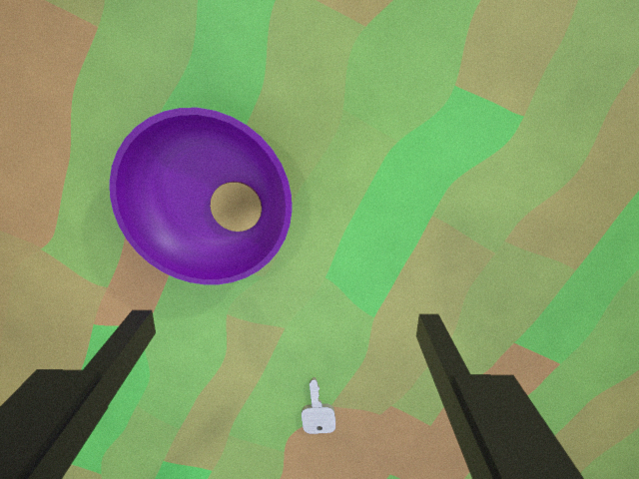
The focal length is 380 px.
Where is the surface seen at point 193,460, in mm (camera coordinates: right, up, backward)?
(-87, -153, -264)

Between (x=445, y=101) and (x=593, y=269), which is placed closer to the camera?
(x=445, y=101)

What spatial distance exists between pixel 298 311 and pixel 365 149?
0.10 meters

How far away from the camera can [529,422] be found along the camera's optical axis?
93 mm

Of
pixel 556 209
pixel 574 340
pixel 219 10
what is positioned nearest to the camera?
pixel 219 10

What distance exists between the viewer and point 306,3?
16.6 centimetres

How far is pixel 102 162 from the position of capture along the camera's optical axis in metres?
0.19

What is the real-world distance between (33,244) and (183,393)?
0.403 feet

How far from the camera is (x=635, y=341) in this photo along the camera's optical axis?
0.22 metres

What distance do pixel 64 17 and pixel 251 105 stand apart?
8.9cm

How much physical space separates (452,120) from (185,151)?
129mm

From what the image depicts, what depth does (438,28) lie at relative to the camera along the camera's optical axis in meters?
0.17

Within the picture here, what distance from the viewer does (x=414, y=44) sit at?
0.559 ft

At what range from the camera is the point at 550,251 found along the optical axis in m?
0.20

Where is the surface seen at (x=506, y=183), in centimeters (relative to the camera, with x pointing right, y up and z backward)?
(9.4, 2.8, -19.2)

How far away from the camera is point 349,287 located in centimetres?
21.4

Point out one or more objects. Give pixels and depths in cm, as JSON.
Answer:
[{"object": "bowl", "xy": [181, 191], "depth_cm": 19.2}, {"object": "key", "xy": [318, 413], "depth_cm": 24.3}, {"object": "coin", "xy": [236, 206], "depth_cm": 19.1}]
